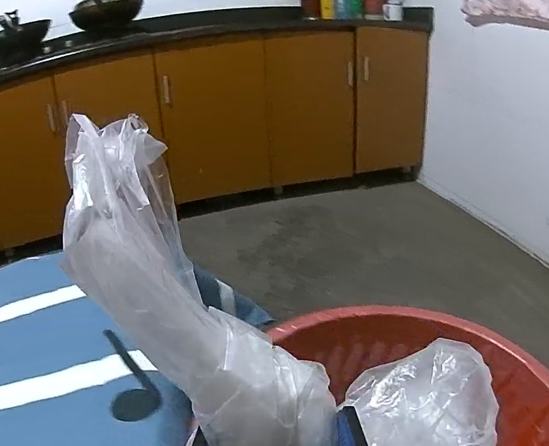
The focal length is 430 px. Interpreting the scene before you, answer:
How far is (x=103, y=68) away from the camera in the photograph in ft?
4.682

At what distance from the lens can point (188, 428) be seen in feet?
0.806

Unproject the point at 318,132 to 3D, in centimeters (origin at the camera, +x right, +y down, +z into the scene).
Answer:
(18.1, -39.0, 180.0)

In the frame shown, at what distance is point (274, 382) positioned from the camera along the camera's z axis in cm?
8.7

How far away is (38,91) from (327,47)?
111.7 centimetres

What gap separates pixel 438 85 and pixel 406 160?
1.318 ft

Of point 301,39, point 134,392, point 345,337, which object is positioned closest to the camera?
point 134,392

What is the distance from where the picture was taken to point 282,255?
1.466 m

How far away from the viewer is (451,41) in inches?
64.14

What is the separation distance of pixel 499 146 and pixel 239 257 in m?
1.078

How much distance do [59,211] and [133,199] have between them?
170.1cm

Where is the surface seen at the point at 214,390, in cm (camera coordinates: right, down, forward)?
(-1.2, 3.4, 8.2)

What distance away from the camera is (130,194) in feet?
0.283

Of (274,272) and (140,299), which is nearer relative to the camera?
(140,299)

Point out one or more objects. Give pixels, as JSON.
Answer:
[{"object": "clear bag", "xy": [170, 305]}]

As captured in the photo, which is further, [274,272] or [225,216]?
[225,216]

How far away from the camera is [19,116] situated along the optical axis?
137.8 centimetres

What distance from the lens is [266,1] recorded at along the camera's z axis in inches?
79.60
